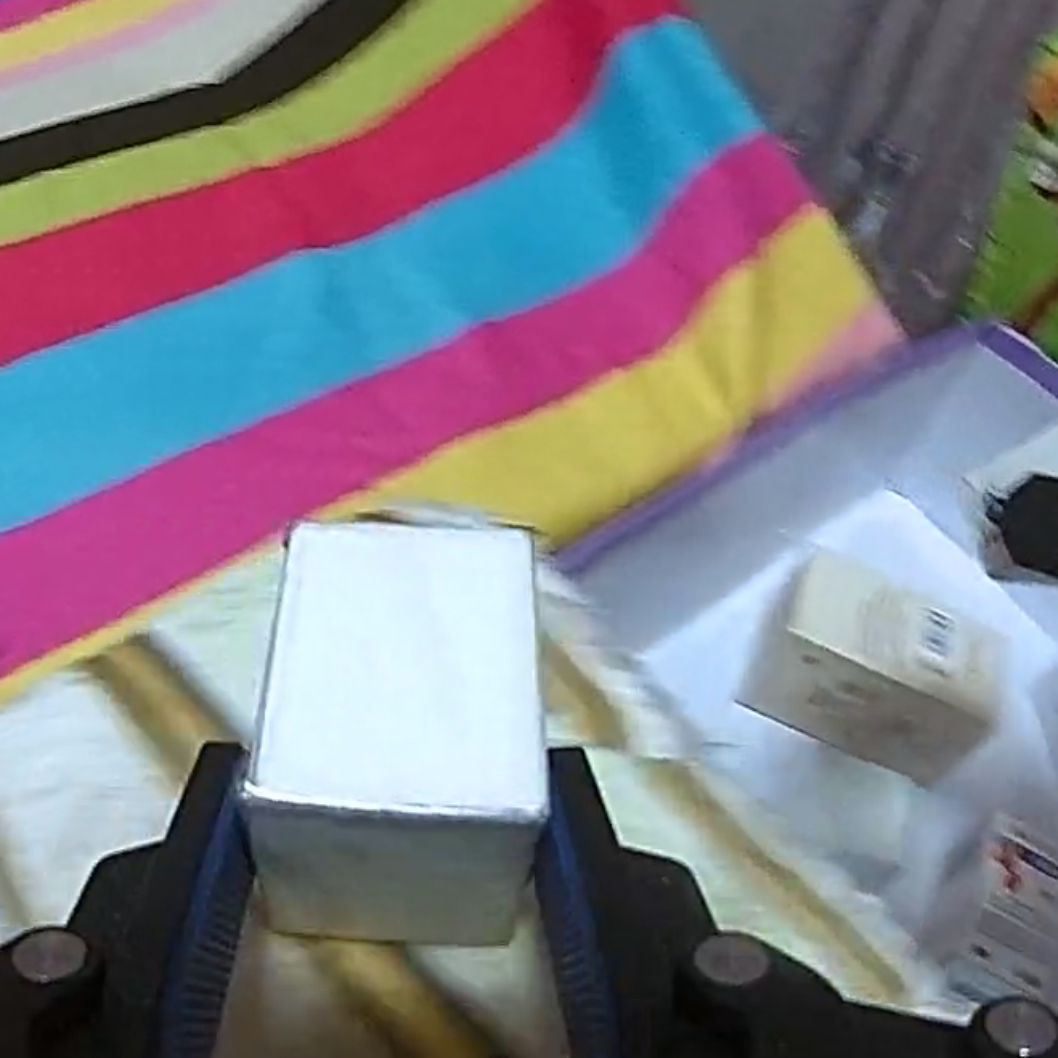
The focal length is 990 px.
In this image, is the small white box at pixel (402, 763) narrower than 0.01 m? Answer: nope
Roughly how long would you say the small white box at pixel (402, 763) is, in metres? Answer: Probably 0.055 m.
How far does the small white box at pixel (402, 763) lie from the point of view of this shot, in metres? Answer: Close to 0.107 m.
